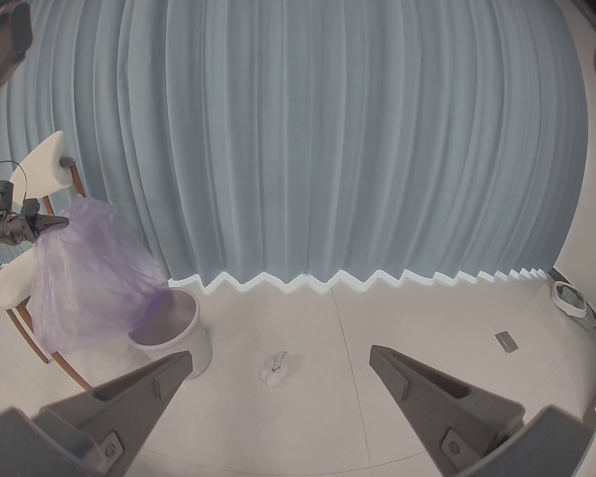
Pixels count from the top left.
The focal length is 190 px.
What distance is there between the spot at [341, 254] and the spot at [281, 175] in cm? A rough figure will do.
Around 46 cm.

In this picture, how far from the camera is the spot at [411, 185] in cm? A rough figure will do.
Around 76 cm.

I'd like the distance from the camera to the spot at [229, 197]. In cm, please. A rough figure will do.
Around 71 cm.

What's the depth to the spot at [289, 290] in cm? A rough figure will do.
Around 90 cm.

